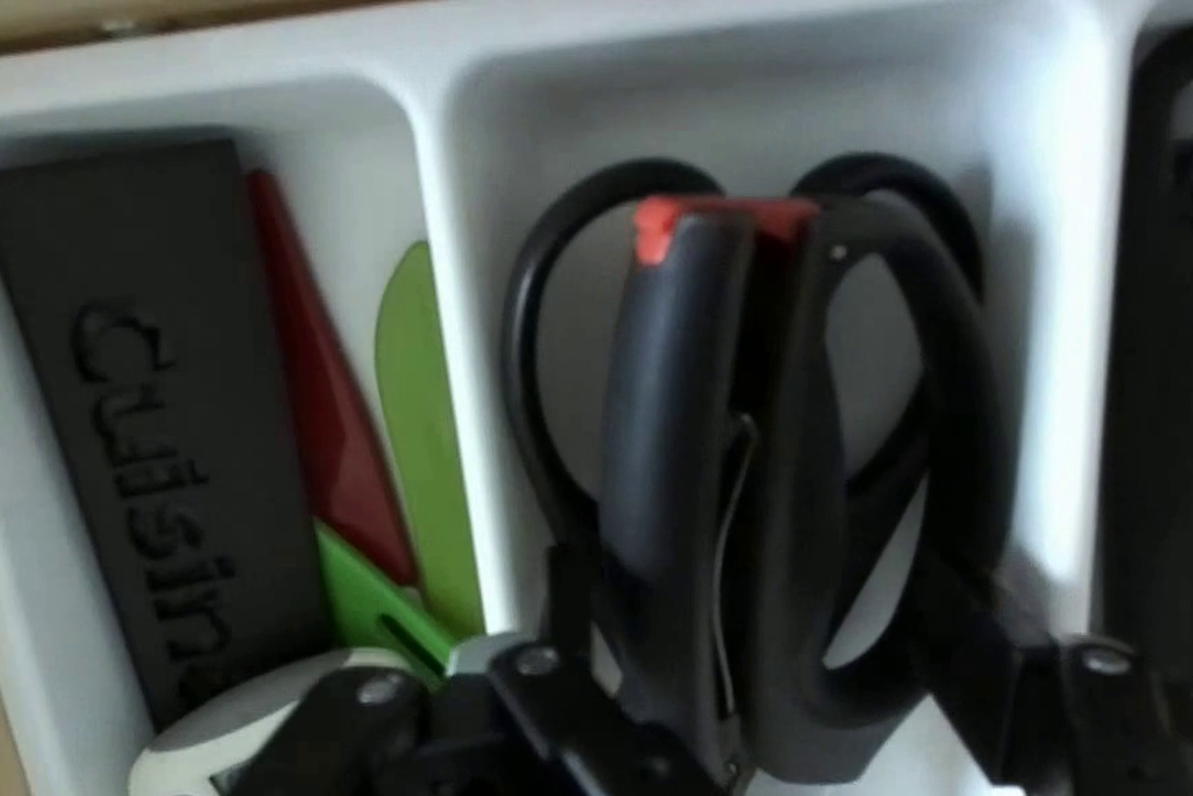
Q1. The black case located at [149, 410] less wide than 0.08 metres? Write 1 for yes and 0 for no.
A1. 1

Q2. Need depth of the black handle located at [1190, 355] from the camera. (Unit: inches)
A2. 6.5 inches

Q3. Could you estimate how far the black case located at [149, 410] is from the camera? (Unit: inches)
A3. 7.3 inches

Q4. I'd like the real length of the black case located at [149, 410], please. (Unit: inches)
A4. 4.1 inches

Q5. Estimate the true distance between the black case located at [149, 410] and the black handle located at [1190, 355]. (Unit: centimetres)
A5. 18.2 centimetres

